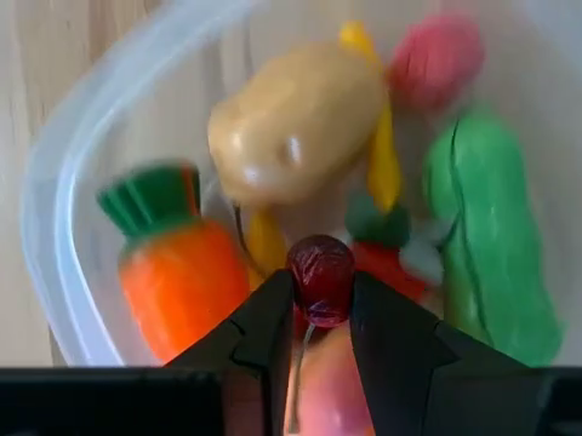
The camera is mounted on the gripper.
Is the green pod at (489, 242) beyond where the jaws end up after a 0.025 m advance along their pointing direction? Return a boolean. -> False
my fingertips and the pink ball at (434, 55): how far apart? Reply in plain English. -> Close to 0.084 m.
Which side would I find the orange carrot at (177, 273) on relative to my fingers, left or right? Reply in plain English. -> Should be left.
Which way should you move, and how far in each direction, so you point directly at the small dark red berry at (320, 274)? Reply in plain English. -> Roughly 0.003 m left and 0.009 m up.
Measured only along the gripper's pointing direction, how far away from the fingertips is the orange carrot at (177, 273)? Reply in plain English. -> 0.014 m forward.
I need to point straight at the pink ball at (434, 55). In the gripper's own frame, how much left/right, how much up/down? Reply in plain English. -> Move 0.036 m right and 0.063 m up.
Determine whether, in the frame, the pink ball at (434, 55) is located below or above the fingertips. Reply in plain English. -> The pink ball at (434, 55) appears above the fingertips in the frame.
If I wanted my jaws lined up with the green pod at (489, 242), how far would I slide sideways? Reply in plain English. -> It comes to 0.049 m right.
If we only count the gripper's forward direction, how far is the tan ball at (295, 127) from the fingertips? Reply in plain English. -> 0.022 m along the approach axis.
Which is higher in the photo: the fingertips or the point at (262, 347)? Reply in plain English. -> In the photo, the fingertips appear higher than the point at (262, 347).
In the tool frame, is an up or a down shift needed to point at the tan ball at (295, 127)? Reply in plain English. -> It's up in the gripper's frame.
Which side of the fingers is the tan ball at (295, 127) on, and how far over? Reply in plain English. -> Approximately 0.009 m left.
